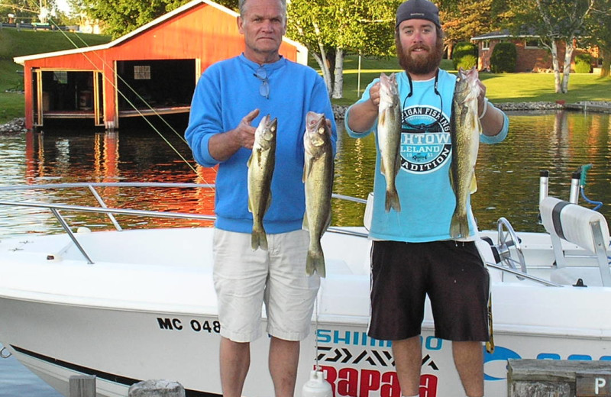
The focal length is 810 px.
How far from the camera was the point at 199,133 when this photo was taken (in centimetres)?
377

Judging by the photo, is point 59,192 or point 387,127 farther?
point 59,192

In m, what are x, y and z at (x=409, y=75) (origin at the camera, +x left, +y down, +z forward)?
(-0.51, -0.60, 3.95)

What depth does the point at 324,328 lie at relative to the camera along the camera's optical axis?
4898 mm

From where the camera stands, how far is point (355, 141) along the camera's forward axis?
2745cm

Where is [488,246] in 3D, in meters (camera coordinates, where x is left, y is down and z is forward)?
(-1.26, 0.33, 5.57)

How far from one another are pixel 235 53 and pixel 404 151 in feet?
88.4

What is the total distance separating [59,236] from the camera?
6.85 metres

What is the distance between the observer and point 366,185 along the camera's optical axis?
17.2 metres

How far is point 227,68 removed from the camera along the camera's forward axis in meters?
3.88

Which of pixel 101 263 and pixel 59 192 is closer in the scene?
pixel 101 263

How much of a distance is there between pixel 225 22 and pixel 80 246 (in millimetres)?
25516

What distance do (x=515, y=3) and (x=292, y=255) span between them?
5120 cm

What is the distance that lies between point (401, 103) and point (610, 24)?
49612 mm

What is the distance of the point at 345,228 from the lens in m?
6.22

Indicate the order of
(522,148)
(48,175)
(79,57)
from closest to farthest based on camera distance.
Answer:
(48,175), (522,148), (79,57)

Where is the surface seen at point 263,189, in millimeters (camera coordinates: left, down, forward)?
(191, -40, 3641)

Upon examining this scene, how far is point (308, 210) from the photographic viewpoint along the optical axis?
3730mm

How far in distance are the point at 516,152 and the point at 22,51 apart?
4022cm

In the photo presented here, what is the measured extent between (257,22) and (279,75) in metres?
0.27

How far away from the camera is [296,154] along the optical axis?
3869mm

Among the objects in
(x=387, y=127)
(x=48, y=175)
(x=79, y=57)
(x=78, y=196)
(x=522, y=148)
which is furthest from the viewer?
(x=79, y=57)

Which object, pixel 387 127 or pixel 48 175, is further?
pixel 48 175
